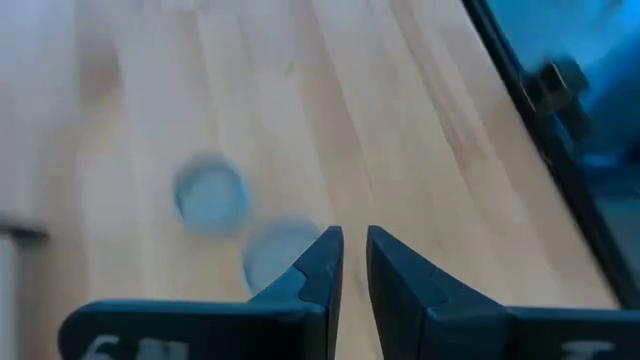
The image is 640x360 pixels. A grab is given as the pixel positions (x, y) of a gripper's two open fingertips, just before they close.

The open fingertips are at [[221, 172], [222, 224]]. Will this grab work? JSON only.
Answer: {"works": false, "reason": "too_narrow"}

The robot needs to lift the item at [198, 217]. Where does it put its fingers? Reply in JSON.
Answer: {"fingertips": [[182, 232], [247, 167]]}

